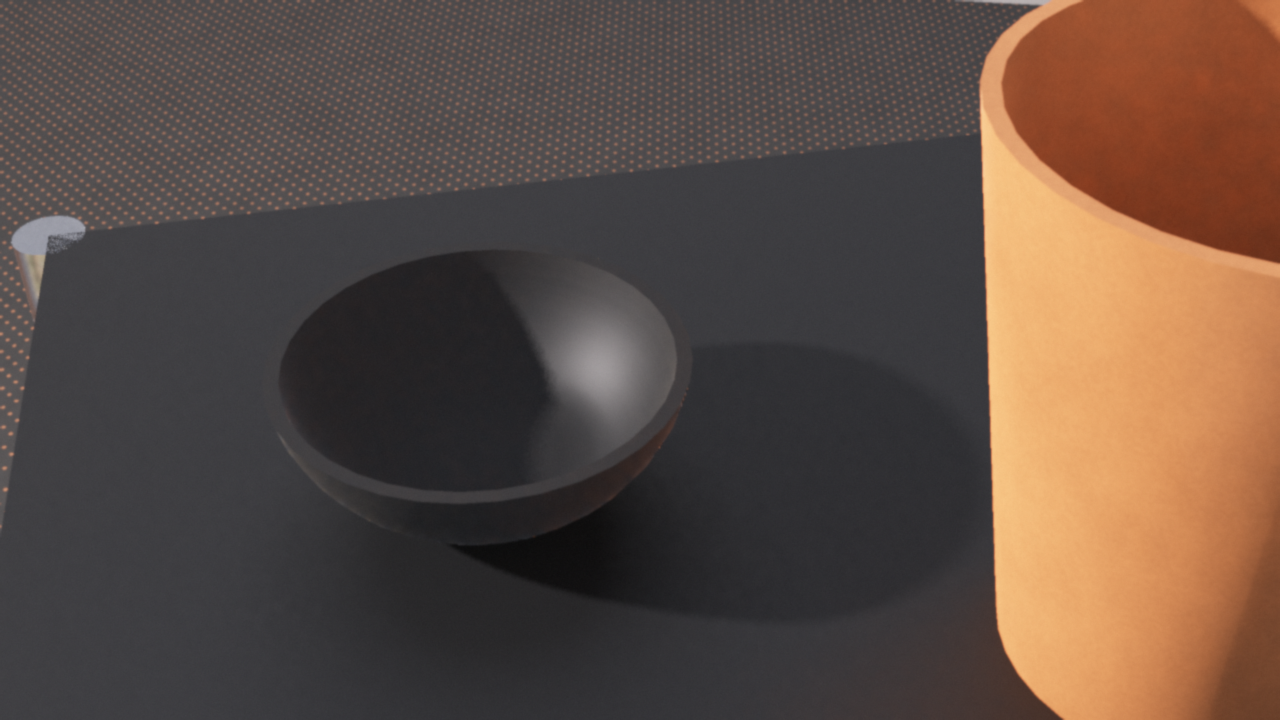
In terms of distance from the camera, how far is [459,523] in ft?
1.002

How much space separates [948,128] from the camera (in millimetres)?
2482

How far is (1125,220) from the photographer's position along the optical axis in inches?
8.86

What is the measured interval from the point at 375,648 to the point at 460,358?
0.075 meters

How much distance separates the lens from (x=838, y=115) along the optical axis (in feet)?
8.257

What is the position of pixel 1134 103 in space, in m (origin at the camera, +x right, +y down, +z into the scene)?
(0.082, -0.043, 0.291)

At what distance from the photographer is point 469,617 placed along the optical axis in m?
0.318

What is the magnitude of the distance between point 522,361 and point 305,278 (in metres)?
0.069

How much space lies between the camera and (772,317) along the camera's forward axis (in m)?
0.390

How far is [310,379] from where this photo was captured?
0.344 meters

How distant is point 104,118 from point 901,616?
2.411 meters

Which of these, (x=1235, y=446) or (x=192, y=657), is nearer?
(x=1235, y=446)

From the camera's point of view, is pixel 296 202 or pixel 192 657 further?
pixel 296 202

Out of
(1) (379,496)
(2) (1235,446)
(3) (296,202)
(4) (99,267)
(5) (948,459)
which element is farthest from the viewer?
(3) (296,202)

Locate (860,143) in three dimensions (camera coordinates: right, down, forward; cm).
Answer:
(31.0, -30.5, 245.3)

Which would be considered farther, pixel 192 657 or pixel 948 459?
pixel 948 459

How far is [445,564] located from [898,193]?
6.44 inches

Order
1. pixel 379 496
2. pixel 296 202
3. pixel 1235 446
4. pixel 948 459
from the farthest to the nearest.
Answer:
pixel 296 202, pixel 948 459, pixel 379 496, pixel 1235 446

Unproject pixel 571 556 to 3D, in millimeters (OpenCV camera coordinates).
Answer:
(-13, 37, 330)

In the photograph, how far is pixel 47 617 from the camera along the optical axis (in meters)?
0.319

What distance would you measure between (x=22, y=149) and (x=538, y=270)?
2298 mm

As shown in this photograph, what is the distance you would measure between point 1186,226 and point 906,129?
2217 mm

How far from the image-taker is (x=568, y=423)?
13.97 inches
